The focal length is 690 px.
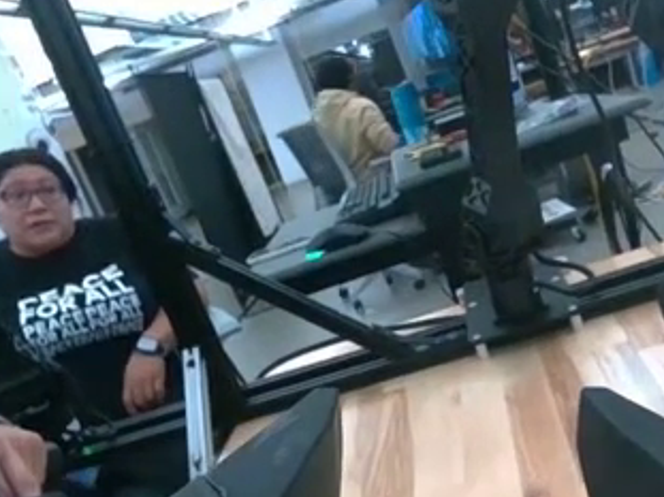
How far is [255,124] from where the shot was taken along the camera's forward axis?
15.635 feet

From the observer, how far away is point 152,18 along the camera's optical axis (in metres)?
4.615

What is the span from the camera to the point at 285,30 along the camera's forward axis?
4.659m

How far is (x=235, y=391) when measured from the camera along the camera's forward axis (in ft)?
2.690

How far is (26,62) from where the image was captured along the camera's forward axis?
406.9 cm

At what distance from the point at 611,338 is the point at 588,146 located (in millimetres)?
611

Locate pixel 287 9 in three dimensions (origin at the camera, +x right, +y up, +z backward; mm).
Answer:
(-277, 1539, -4626)

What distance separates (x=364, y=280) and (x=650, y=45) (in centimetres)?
90.7

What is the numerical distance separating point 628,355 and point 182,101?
152.88 inches

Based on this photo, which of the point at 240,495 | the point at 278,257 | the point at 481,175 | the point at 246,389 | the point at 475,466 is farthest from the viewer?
the point at 278,257

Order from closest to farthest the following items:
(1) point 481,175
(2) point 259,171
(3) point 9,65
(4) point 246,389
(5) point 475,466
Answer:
1. (5) point 475,466
2. (1) point 481,175
3. (4) point 246,389
4. (3) point 9,65
5. (2) point 259,171

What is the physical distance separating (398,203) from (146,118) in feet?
9.611

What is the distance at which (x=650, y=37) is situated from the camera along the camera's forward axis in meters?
0.399

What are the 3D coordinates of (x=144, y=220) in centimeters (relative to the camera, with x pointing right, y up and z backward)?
(-20.0, 2.9, -77.0)

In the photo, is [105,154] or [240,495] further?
[105,154]

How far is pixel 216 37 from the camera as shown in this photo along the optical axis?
15.287 feet

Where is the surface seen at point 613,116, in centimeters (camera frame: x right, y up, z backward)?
(48.7, 22.8, -117.3)

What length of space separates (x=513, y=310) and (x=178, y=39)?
4.313 metres

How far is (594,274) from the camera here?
0.807 m

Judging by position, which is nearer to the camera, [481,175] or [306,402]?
[306,402]

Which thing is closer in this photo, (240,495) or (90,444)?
(240,495)

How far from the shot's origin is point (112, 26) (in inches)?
182.59

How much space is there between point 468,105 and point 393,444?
1.069 ft
